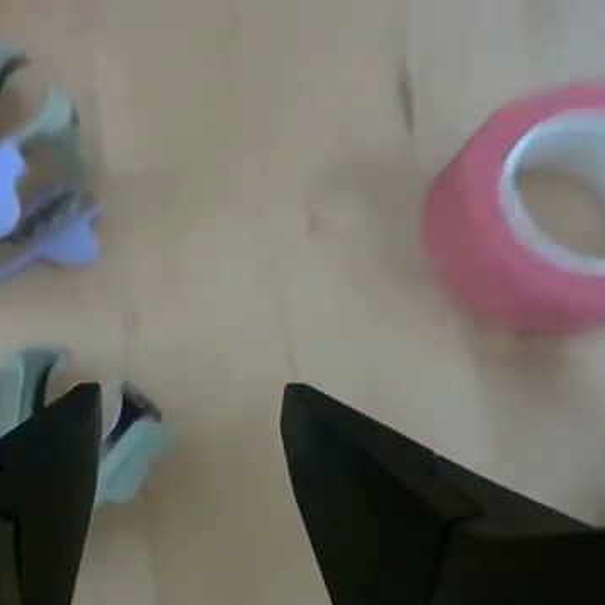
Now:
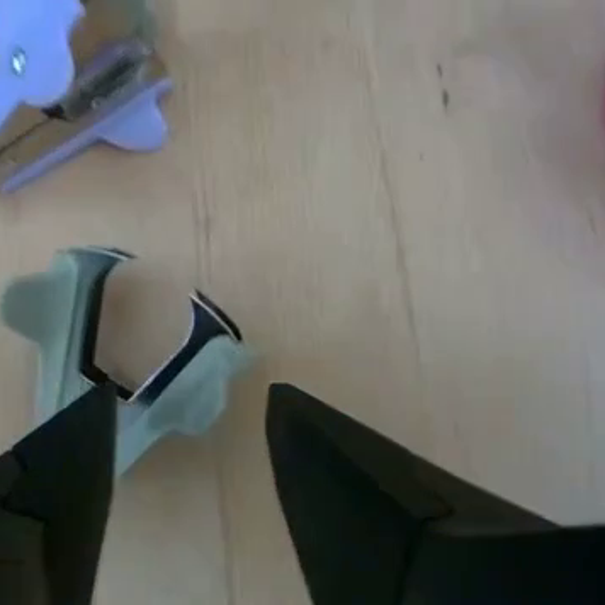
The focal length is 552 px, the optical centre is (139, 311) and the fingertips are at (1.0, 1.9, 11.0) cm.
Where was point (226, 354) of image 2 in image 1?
[149, 433]
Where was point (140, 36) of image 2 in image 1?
[73, 176]
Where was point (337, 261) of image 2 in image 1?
[238, 353]
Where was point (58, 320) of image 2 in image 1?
[9, 410]
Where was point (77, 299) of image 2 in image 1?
[24, 392]
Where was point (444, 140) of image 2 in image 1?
[313, 256]
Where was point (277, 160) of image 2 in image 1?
[188, 272]
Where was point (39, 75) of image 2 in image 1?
out of view
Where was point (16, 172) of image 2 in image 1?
out of view
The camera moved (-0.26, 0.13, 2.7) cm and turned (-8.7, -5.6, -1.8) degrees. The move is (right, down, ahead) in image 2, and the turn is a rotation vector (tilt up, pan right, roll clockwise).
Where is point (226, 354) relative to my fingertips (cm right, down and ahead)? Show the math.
Same point in image 1: (149, 433)
Lens distortion: small
With the camera's turn undone = (149, 433) rotated by (8.7, 5.6, 1.8) degrees = (200, 349)
Parallax in x = 200 - 226 = -26 px
Pixels from centre = 200 - 139 = 61 px
Depth = (focal length × move right - pixels from centre × move ahead) / parallax = (552 × (-0.26) - 61 × 2.7) / (-26) = (-143.52 - 164.7) / (-26) = -308.22 / (-26) = 11.9 cm
Right of the camera = (x - centre x) × depth / focal length = (226 - 139) × 11.9 / 552 = 1.9 cm
Down from the camera = (y - centre y) × depth / focal length = (354 - 311) × 11.9 / 552 = 0.9 cm
Offset = (right, down, depth) - fingertips = (1.9, 0.9, 11.9) - (1.0, 1.9, 11.0) = (0.9, -1.0, 0.9) cm
Is that point where the fingertips would close? maybe
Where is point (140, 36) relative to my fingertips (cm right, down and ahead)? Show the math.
Same point in image 1: (73, 176)
Lens distortion: small
With the camera's turn undone = (73, 176) rotated by (8.7, 5.6, 1.8) degrees = (131, 83)
Parallax in y = 83 - 36 = 47 px
Pixels from centre = 83 - 311 = -228 px
Depth = (focal length × move down - pixels from centre × move ahead) / parallax = (552 × 0.13 - (-228) × 2.7) / 47 = (71.76 - (-615.6)) / 47 = 687.36 / 47 = 14.6 cm
Right of the camera = (x - centre x) × depth / focal length = (140 - 139) × 14.6 / 552 = 0.0 cm
Down from the camera = (y - centre y) × depth / focal length = (36 - 311) × 14.6 / 552 = -7.3 cm
Offset = (right, down, depth) - fingertips = (0.0, -7.3, 14.6) - (1.0, 1.9, 11.0) = (-1.0, -9.2, 3.6) cm
Is that point where the fingertips would close? no
